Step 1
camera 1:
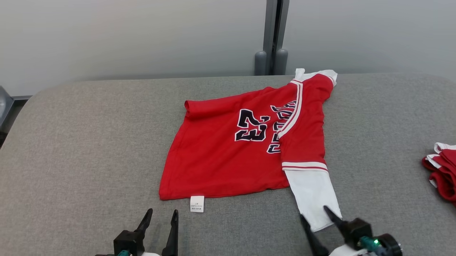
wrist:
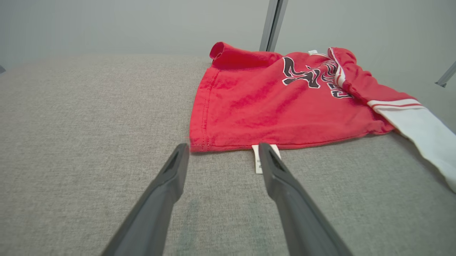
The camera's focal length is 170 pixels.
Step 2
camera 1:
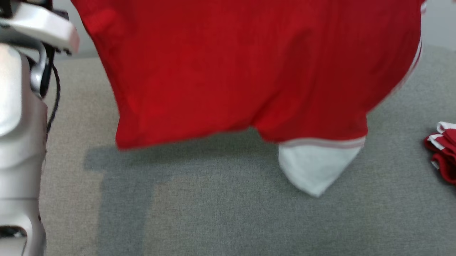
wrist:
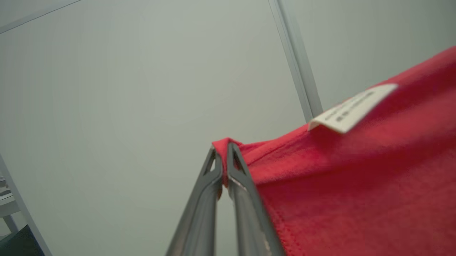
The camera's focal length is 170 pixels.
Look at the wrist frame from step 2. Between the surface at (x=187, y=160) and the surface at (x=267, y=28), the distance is 49.3 centimetres.
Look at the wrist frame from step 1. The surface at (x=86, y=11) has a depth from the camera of 51.3 centimetres.
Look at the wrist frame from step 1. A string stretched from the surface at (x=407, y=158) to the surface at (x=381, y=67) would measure 85.5 centimetres.
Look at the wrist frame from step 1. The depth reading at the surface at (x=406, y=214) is 15.2 centimetres.
